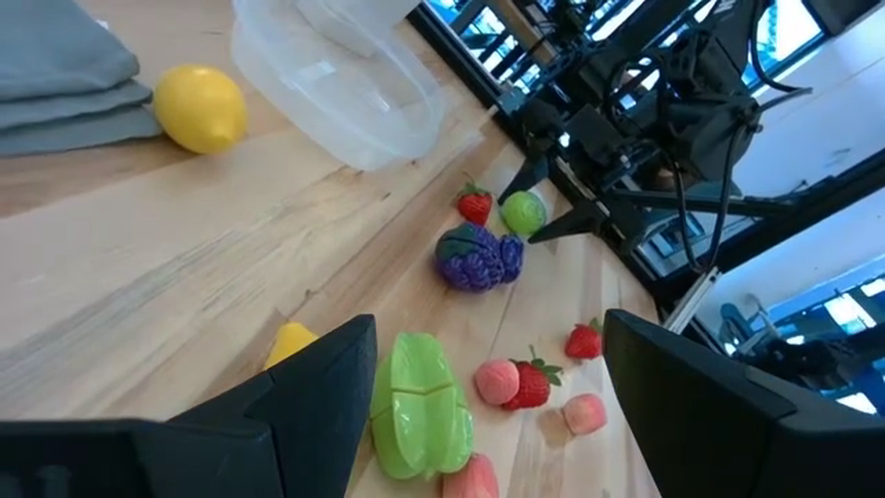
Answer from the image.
(1) If this photo were flipped top-to-bottom, would the red strawberry seen at x=539, y=374 appear to the left or right of the yellow toy lemon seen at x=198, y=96?
Solution: right
(2) Which way, right or left in the camera view, would the yellow toy lemon need to slide to close the horizontal gap with the red strawberry seen at x=539, y=374?
Solution: right
(3) If you slide a card upward over the picture from the bottom, which of the yellow toy lemon or the red strawberry seen at x=539, y=374 disappears later?
Solution: the yellow toy lemon
